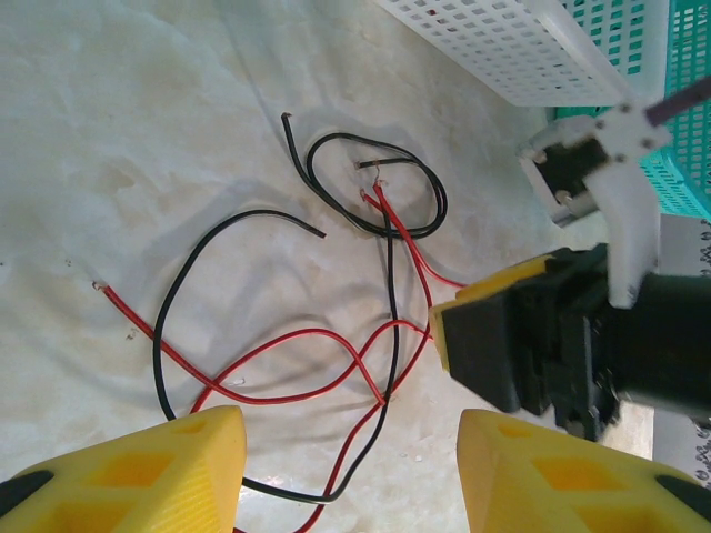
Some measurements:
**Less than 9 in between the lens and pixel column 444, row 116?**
No

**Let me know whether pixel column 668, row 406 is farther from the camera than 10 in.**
No

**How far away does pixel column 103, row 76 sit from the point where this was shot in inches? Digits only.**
7.2

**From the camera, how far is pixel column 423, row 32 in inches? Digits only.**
11.6

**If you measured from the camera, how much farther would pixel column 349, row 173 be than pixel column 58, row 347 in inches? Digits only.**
3.8

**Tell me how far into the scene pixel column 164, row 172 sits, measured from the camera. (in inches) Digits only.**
7.8

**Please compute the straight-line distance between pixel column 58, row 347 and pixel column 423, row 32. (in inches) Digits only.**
11.1

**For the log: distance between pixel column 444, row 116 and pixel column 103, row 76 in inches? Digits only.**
9.1

